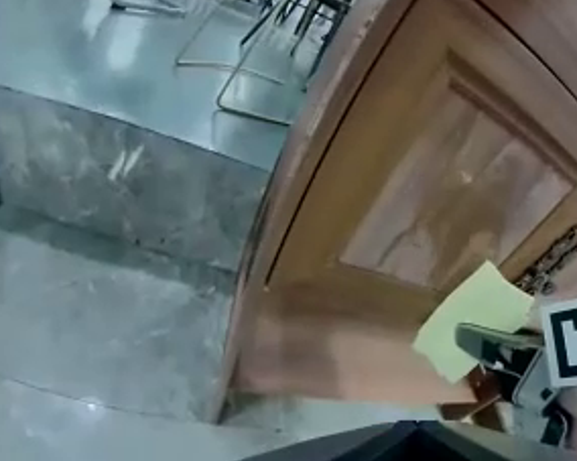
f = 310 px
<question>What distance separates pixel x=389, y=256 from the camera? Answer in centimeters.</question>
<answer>27.3 centimeters</answer>
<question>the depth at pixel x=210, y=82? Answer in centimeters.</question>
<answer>92.3 centimeters</answer>
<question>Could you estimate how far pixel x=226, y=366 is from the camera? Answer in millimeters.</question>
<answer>399 millimeters</answer>
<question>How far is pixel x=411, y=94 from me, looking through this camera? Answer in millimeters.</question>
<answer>184 millimeters</answer>
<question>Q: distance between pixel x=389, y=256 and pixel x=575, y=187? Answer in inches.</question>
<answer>7.6 inches</answer>
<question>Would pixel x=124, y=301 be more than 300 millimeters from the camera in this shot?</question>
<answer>Yes</answer>
